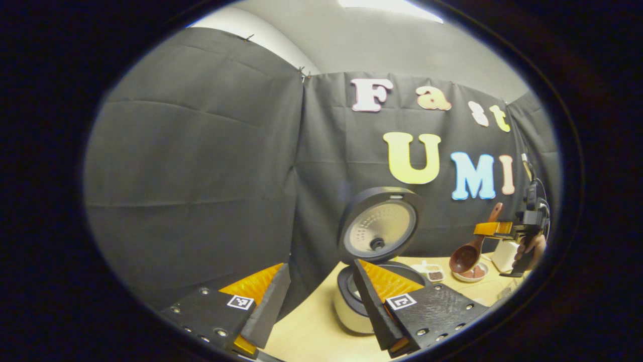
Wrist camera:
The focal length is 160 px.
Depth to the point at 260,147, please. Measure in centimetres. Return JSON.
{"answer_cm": 74.3}

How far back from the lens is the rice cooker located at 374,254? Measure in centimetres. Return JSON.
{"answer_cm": 41.8}

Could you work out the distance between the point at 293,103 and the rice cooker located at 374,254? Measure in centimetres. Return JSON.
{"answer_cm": 105.7}

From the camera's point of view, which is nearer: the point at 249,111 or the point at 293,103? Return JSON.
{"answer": "point at 249,111"}

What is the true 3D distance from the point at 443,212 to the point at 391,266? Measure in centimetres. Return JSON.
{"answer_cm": 58.8}

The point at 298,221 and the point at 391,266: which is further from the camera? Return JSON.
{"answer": "point at 298,221"}

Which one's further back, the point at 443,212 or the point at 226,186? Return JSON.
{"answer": "point at 443,212"}

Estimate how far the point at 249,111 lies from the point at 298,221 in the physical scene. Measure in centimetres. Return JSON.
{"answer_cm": 75.9}

